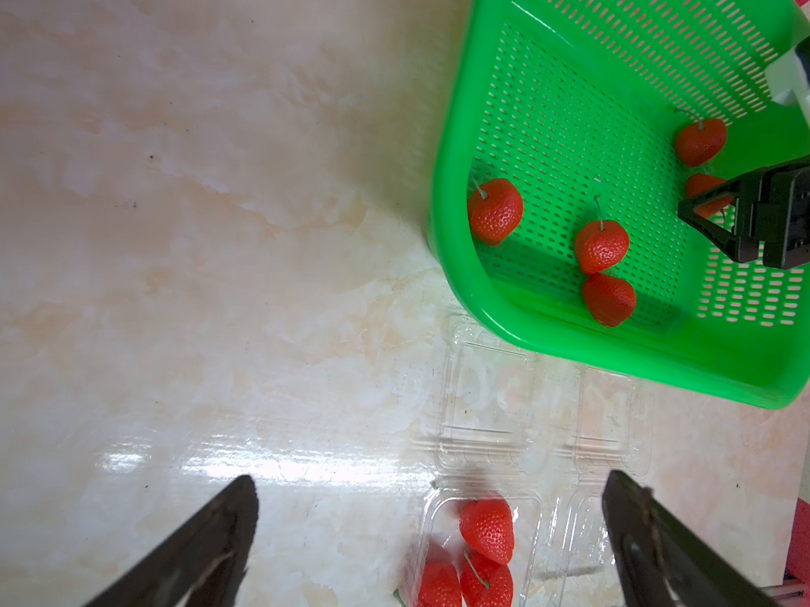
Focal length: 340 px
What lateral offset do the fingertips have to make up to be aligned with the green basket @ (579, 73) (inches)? right by 5.0 in
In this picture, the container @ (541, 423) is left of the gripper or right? right
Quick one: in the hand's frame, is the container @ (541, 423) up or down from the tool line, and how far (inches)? down by 5.4 in
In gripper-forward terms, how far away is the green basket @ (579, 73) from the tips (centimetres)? about 27.1 cm
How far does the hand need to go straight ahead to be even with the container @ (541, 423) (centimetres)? about 15.5 cm
